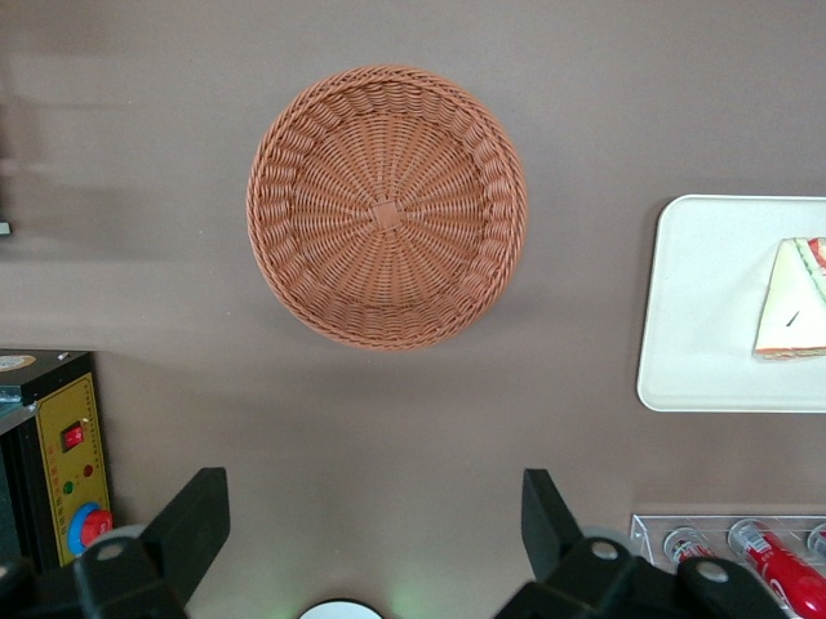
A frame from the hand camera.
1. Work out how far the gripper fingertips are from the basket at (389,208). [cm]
43.4 cm
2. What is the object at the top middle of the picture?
It is a round, brown woven basket.
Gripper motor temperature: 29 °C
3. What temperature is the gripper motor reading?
29 °C
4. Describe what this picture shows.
A robot gripper's black fingers are over a grey surface with a round woven basket, a white tray holding a wedge-shaped sandwich, a black and yellow machine with a red knob, and a clear container of red cans or bottles.
